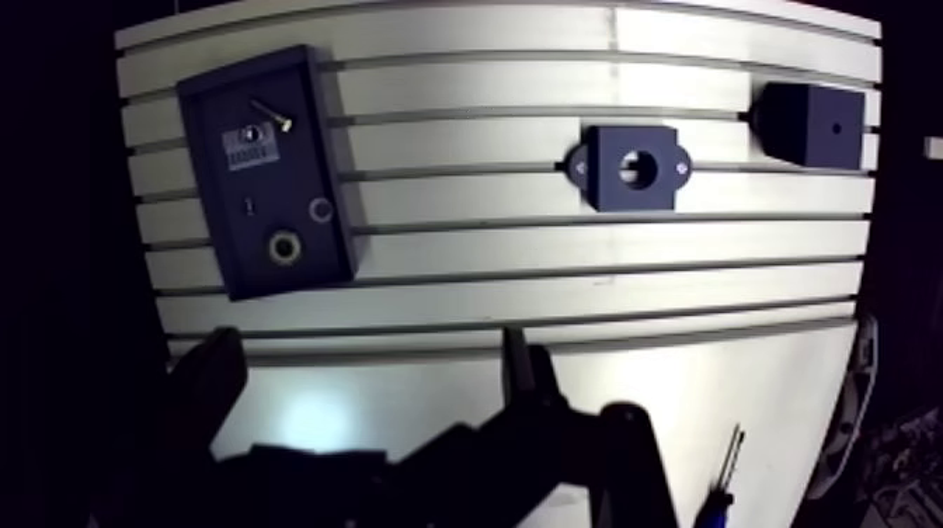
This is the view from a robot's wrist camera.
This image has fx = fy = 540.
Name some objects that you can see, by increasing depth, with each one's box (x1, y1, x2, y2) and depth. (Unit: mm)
purple block with hole: [751, 83, 866, 170], 385 mm
purple block with hole: [567, 126, 692, 212], 442 mm

